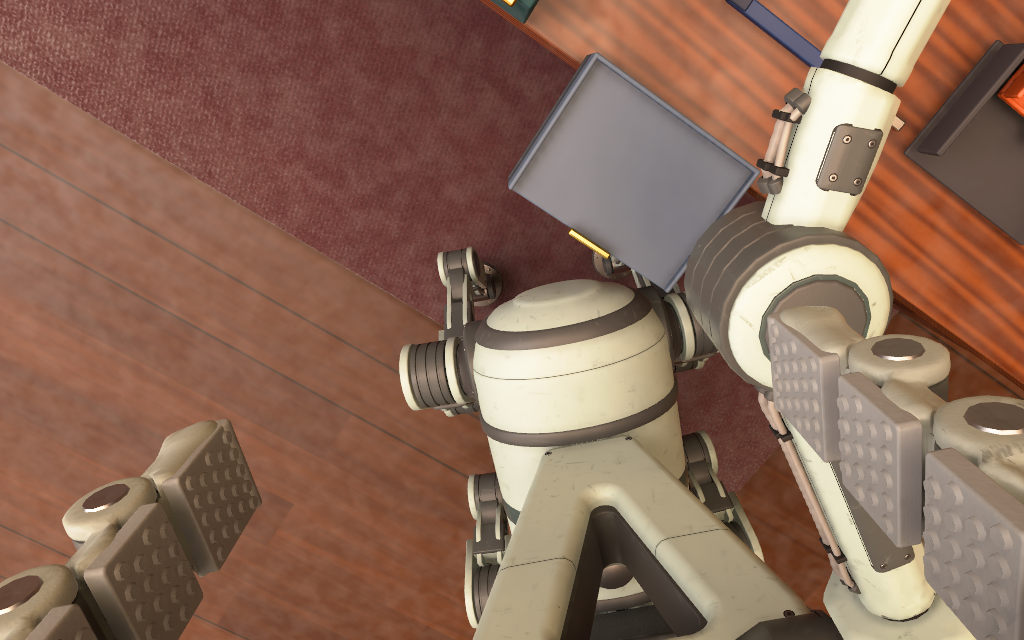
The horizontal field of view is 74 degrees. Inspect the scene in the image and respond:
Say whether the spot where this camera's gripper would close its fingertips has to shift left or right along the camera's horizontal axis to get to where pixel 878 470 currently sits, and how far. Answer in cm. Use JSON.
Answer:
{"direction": "right", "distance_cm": 5.9}

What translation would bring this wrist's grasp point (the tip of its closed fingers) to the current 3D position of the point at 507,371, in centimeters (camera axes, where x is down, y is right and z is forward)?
(4.2, -0.3, 66.6)

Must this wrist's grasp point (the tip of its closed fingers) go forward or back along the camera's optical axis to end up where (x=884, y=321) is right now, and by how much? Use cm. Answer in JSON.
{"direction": "forward", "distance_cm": 18.1}

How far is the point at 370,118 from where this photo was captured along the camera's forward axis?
1278 mm

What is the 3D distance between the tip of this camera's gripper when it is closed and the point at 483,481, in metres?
1.019

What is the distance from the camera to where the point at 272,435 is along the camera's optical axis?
1.514 m

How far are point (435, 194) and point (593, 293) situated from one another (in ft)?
1.953

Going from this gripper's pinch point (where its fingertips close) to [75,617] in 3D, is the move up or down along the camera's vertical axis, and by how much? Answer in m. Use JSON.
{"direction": "down", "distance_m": 0.022}

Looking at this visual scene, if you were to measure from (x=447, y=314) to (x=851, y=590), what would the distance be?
766mm

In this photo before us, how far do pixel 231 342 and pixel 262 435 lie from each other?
0.743 feet

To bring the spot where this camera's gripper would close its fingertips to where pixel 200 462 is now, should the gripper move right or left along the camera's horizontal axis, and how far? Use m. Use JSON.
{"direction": "left", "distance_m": 0.059}

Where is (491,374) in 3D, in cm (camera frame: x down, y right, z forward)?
(6.7, -2.5, 83.0)

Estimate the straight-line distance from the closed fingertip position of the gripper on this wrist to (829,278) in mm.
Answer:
226

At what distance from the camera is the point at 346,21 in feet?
4.006

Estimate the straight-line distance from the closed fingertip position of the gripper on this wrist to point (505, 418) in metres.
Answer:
0.700

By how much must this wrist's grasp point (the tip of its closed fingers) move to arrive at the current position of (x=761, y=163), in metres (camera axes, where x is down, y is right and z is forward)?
(-0.099, 0.128, 0.193)

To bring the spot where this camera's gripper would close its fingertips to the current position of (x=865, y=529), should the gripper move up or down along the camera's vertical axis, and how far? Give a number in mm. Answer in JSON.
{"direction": "down", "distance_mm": 104}

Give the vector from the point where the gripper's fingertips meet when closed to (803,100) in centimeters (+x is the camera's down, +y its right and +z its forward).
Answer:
(-12.3, 13.9, 16.9)

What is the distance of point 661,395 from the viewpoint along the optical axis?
841mm

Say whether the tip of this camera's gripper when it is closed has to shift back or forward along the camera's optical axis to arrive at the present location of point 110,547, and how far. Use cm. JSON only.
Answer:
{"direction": "back", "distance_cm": 3.9}
